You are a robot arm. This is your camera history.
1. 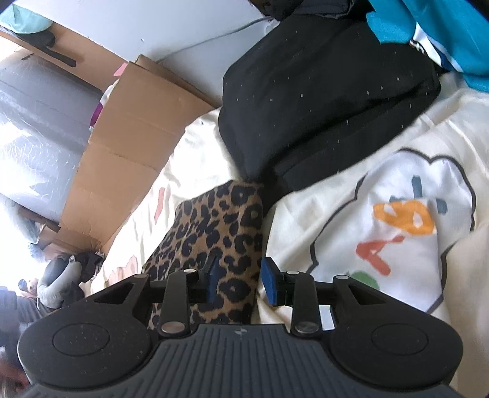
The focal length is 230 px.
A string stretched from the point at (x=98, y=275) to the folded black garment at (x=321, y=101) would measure 77 cm.
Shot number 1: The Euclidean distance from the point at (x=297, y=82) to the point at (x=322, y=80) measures 3 cm.
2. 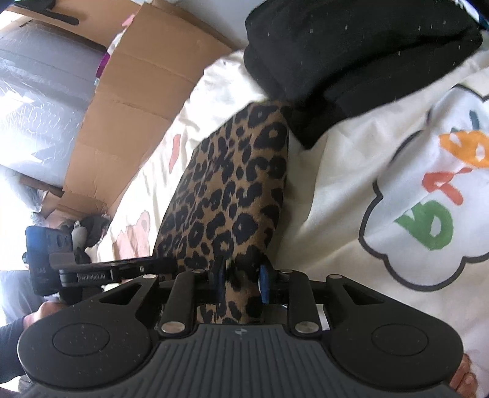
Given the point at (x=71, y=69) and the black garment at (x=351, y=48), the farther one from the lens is the point at (x=71, y=69).
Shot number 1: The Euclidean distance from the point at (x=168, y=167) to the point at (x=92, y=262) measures 61 cm.
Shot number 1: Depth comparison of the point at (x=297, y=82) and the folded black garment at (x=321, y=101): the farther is the point at (x=297, y=82).
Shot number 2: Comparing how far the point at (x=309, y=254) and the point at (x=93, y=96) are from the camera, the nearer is the point at (x=309, y=254).
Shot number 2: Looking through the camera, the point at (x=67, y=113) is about 44 cm away.
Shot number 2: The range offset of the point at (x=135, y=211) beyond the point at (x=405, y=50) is 37 cm.
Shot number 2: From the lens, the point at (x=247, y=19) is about 29 cm away.
